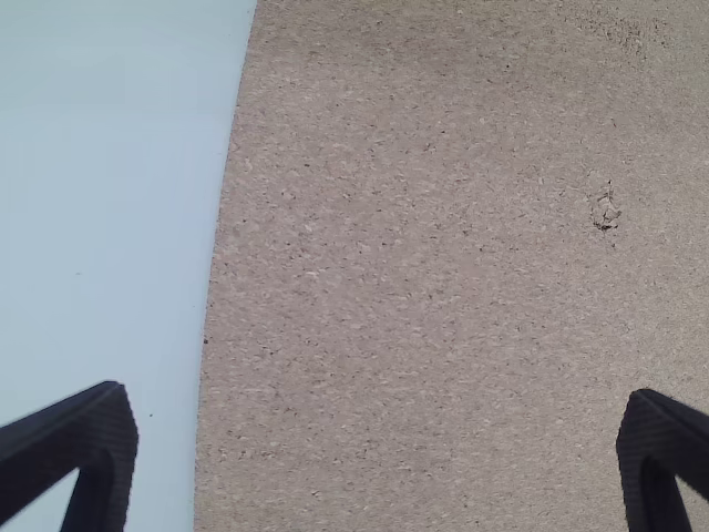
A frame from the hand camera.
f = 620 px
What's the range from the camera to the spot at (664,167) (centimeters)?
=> 19.3 centimeters
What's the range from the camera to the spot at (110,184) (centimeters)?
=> 16.8 centimeters
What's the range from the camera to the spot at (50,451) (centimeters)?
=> 6.7 centimeters
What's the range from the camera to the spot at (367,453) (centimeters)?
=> 17.6 centimeters
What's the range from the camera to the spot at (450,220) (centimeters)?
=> 18.1 centimeters
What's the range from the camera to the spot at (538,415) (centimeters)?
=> 18.5 centimeters
